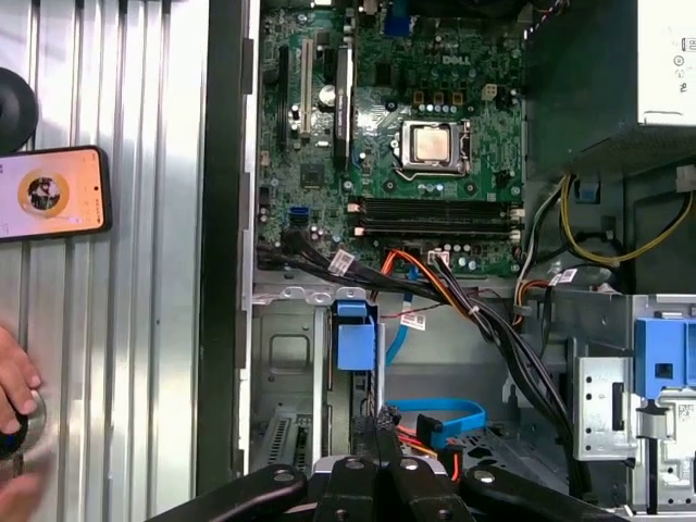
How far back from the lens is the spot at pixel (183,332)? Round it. Around 0.40 metres.
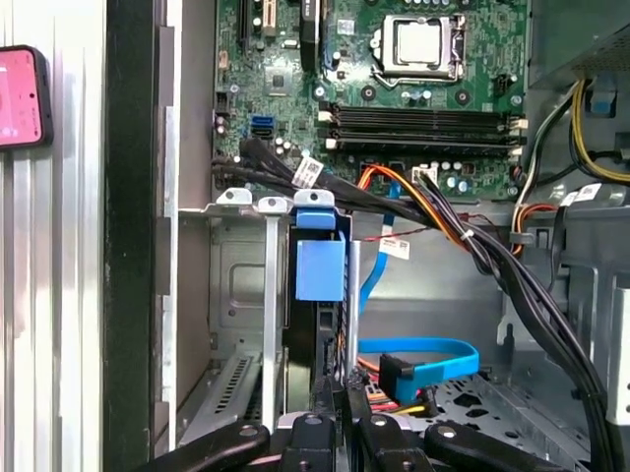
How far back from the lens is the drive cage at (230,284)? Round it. Around 0.32 metres.
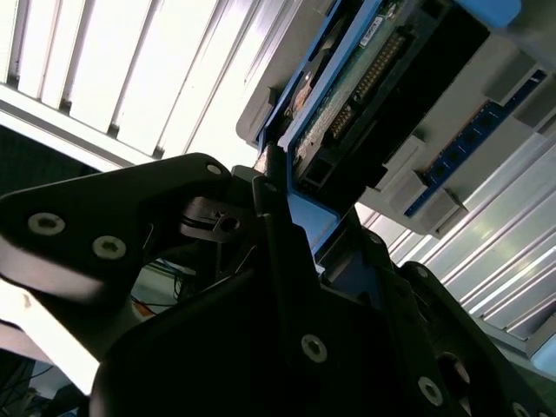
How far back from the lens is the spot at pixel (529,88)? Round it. Around 0.23 metres.
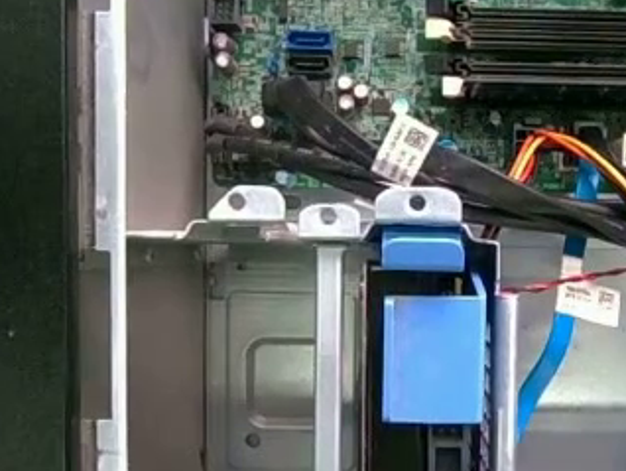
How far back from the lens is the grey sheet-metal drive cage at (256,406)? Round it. Around 0.31 metres.
